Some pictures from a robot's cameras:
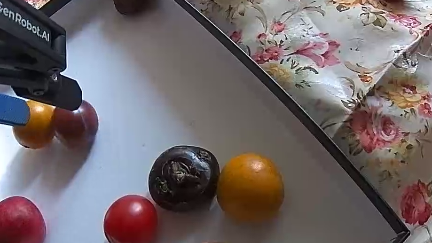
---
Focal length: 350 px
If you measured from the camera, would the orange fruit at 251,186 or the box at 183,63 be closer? The orange fruit
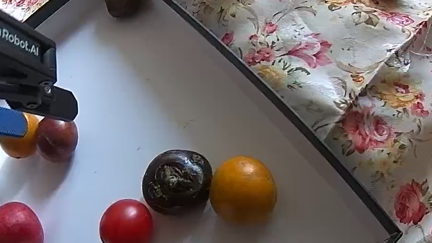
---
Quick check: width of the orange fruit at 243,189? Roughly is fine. 37 mm
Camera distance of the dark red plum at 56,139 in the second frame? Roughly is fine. 233 mm
